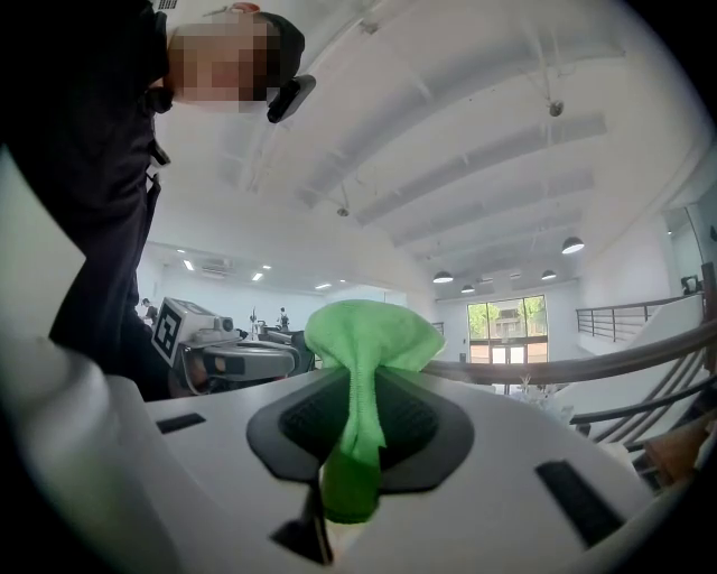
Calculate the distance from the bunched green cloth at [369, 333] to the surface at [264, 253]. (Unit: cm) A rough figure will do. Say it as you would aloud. three hundred twenty-one centimetres
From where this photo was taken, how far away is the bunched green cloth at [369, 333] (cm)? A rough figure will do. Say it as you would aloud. eleven centimetres
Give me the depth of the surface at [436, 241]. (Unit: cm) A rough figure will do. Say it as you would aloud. four hundred forty-one centimetres
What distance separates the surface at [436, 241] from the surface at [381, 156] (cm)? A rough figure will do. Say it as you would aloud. two hundred eighty-five centimetres
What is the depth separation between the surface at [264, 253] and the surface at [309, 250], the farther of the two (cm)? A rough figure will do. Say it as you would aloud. fifty-three centimetres
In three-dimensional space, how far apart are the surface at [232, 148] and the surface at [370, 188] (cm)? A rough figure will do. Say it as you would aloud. two hundred forty-seven centimetres
